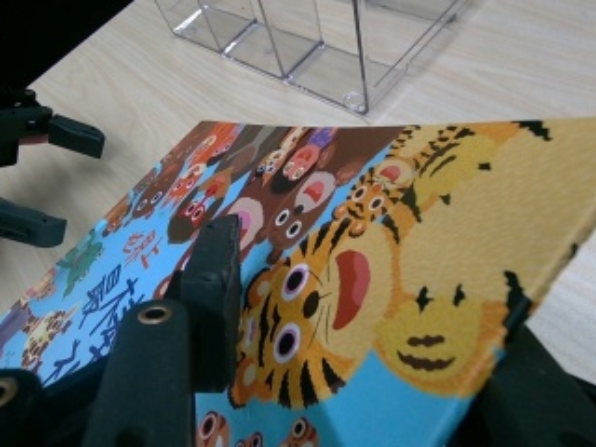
- dist the cover at (390, 280) to the spot at pixel (520, 67): 25.5 cm
- the cover at (390, 280) depth from viewpoint: 7.8 cm
- the spot at pixel (520, 67) distance from viewpoint: 27.2 cm
- range to the spot at pixel (397, 371): 6.6 cm
- larger camera distance the spot at pixel (326, 259) or the spot at pixel (323, 414): the spot at pixel (326, 259)
- distance camera to the spot at pixel (446, 257): 7.3 cm
